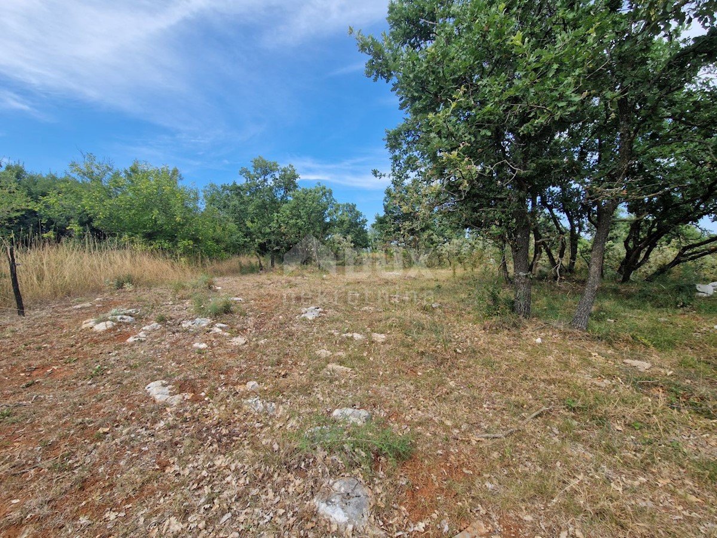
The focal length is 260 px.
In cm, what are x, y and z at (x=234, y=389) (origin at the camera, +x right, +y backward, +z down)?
(-130, -273, 126)

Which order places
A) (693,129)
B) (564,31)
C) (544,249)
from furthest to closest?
(544,249) → (693,129) → (564,31)

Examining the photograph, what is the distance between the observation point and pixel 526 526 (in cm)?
147

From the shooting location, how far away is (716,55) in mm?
3010

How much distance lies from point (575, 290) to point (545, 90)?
588 centimetres

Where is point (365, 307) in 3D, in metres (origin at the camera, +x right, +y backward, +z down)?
(0.15, -5.80, 0.86)

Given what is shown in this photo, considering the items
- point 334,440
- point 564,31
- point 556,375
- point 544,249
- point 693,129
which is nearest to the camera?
point 334,440

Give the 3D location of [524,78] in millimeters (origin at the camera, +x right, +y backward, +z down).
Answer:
(2186, -3426, -2517)

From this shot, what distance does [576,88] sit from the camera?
10.5 ft

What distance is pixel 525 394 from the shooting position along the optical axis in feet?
8.80

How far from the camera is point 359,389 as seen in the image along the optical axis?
2777mm

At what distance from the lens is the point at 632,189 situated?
3922mm

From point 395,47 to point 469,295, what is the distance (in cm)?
558

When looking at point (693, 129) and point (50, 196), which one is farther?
point (50, 196)

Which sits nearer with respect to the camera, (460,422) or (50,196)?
(460,422)

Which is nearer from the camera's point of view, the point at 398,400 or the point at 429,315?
the point at 398,400

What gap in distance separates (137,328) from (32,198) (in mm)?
18825

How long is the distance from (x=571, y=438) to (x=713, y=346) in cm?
331

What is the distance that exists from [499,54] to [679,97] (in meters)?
3.48

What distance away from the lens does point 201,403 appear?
2.49 meters

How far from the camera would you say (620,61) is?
3461mm

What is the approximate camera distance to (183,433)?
6.95 ft

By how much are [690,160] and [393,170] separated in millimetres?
6040
